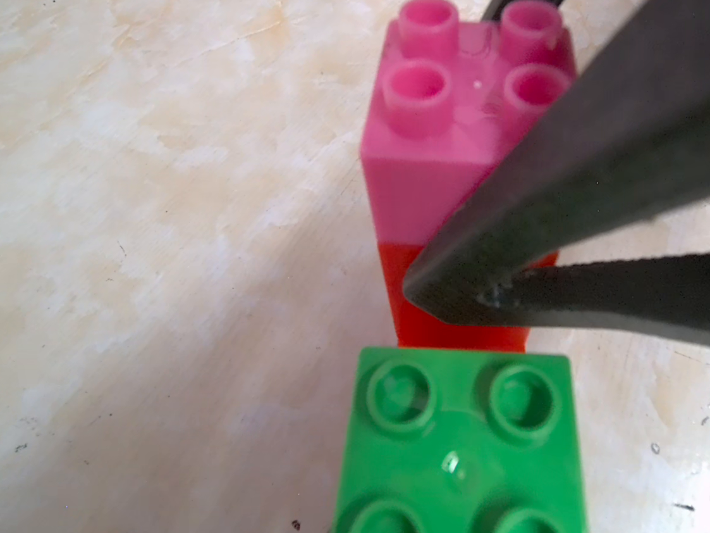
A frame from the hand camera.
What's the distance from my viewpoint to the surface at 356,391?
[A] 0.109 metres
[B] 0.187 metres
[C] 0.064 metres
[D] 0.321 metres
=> C
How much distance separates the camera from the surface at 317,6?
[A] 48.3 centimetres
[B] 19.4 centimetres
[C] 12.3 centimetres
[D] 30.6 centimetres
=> D
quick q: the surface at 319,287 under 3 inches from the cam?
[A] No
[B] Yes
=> A
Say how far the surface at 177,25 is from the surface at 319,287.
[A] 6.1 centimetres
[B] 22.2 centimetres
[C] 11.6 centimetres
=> B
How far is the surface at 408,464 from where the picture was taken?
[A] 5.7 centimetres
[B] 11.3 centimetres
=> A
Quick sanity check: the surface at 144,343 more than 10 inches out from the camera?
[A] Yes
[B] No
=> B
